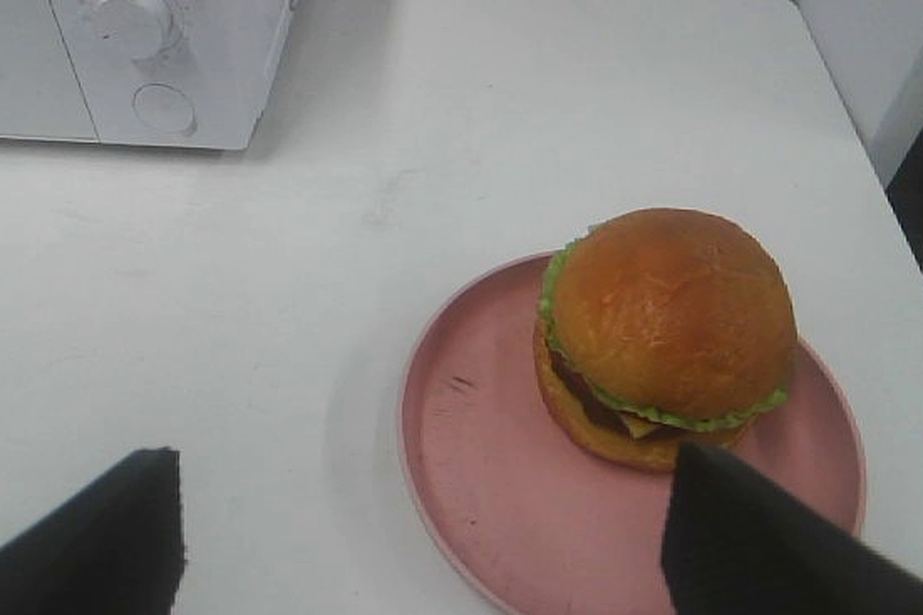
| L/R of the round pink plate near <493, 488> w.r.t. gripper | Right |
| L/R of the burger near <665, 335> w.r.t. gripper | Right |
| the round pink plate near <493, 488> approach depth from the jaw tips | 218 mm |
